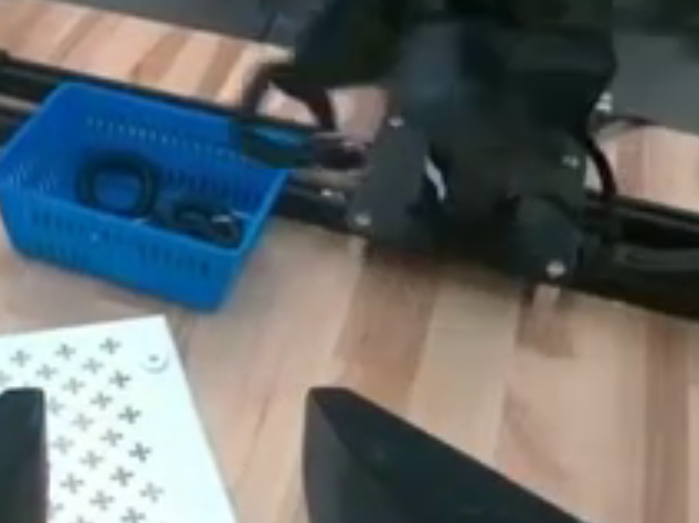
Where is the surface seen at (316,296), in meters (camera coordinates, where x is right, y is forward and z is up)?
(-0.022, 0.619, -0.020)

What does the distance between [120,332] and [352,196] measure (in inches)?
11.53

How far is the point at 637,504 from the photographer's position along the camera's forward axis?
549mm

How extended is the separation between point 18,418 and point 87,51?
730mm

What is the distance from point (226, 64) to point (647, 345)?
1.143 feet

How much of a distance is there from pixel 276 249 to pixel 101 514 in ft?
1.091

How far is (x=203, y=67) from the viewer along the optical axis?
782 millimetres

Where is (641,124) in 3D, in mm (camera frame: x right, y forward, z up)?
(190, 793, 94)

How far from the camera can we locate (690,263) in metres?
0.647

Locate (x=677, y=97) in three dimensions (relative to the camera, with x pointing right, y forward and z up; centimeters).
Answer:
(67.9, 253.3, 35.5)

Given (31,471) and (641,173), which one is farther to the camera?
(641,173)

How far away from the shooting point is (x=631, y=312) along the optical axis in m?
0.653

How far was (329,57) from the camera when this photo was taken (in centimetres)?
40.4

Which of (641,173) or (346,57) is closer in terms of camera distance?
(346,57)

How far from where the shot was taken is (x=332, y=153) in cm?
69.5

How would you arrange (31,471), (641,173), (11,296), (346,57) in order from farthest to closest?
(641,173) > (11,296) > (346,57) > (31,471)

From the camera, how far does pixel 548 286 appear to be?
645 mm

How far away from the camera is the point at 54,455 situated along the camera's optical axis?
33.6cm

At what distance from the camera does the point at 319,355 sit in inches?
23.08

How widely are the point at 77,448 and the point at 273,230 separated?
12.90 inches

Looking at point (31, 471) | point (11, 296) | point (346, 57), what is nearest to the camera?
point (31, 471)

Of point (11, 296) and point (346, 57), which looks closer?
point (346, 57)

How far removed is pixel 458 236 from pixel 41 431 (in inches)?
21.87
